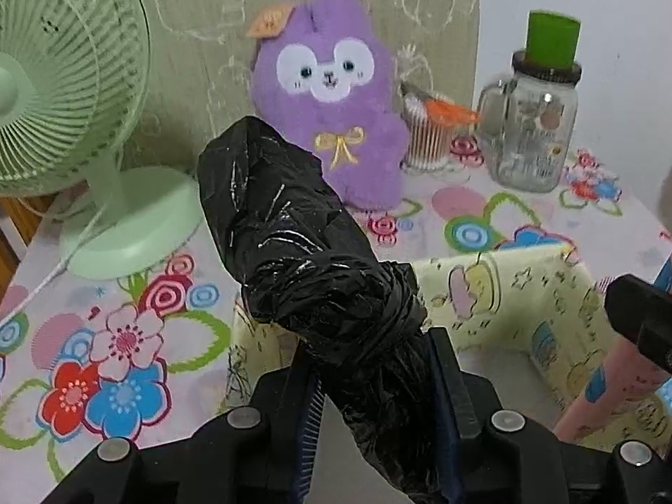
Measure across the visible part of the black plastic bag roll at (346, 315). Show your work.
Actual size ≈ 3.3 cm
Endpoints: (304, 350), (410, 265)
Size in the image = √((410 − 304)² + (350 − 265)²) = 136 px
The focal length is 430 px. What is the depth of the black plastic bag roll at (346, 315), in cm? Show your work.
Distance from the camera = focal length × actual size / size in the image = 430 × 3.3 / 136 = 10.4 cm
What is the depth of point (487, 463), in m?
0.072
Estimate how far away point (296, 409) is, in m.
0.082
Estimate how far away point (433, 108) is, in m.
0.428
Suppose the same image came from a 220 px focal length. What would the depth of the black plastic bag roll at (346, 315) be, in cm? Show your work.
Distance from the camera = focal length × actual size / size in the image = 220 × 3.3 / 136 = 5.3 cm
